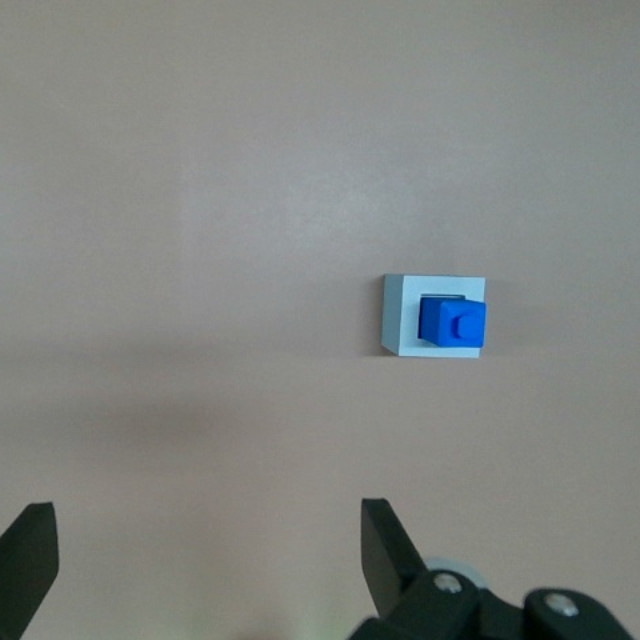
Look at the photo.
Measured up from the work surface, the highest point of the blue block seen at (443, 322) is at 5.8 in.
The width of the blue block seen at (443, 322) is 1.9 in.
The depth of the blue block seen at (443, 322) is 20.2 in.
